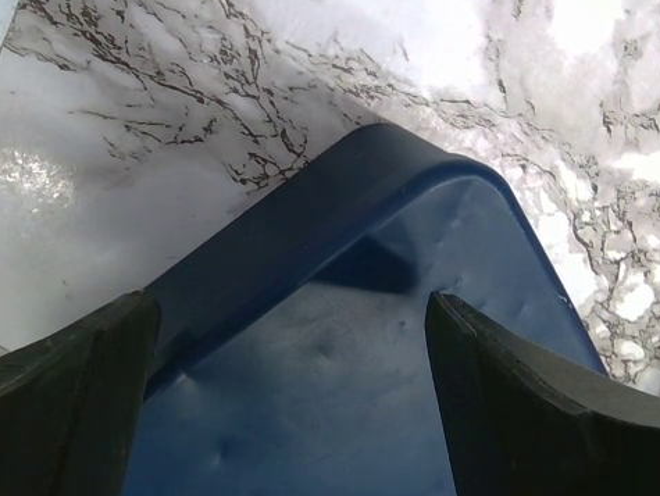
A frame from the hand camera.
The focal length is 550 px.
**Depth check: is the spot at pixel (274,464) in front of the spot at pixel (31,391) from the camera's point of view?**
No

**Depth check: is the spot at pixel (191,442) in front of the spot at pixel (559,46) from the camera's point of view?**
Yes

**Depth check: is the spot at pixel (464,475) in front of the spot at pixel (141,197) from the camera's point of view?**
Yes

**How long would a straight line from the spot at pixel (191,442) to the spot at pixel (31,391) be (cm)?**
Approximately 8 centimetres

